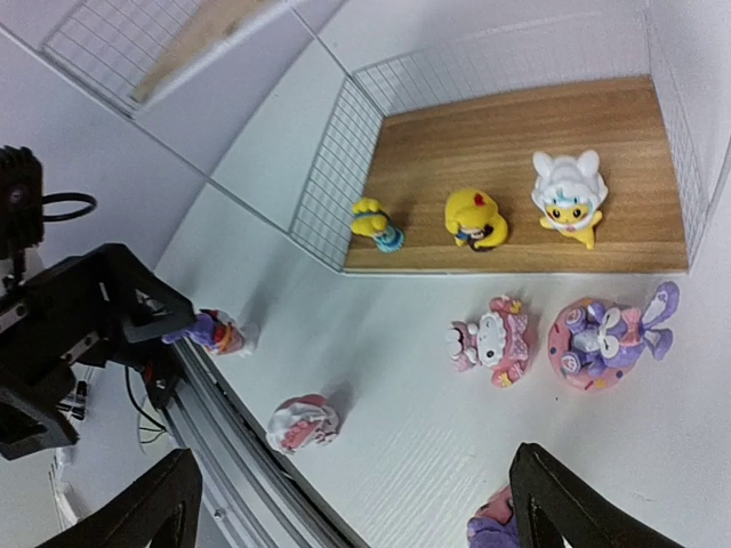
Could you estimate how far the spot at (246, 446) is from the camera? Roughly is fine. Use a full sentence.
The camera sees the spot at (246, 446) at a depth of 14 inches.
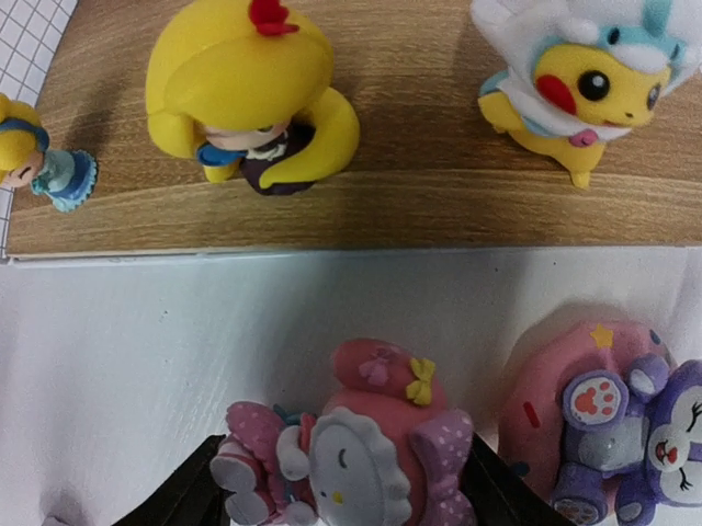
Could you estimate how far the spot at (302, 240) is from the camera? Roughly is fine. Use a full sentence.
The camera sees the spot at (302, 240) at a depth of 4 inches.
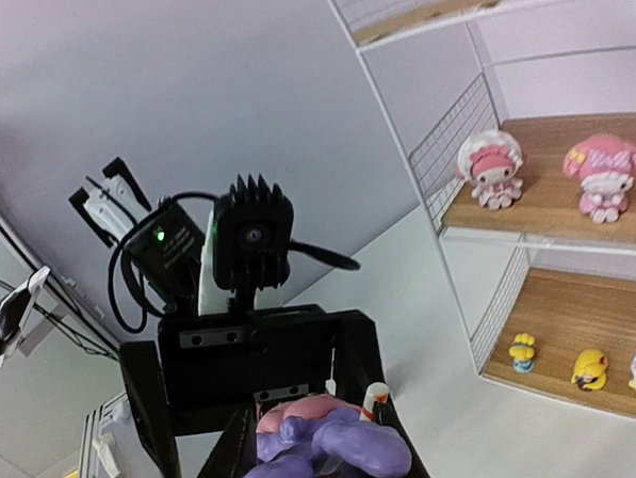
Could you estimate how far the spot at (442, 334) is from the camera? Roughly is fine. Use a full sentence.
The camera sees the spot at (442, 334) at a depth of 20 inches.
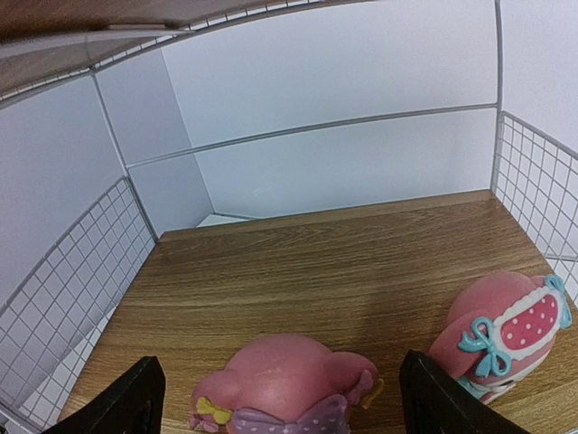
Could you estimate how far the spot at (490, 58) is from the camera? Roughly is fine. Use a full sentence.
The camera sees the spot at (490, 58) at a depth of 14 inches.
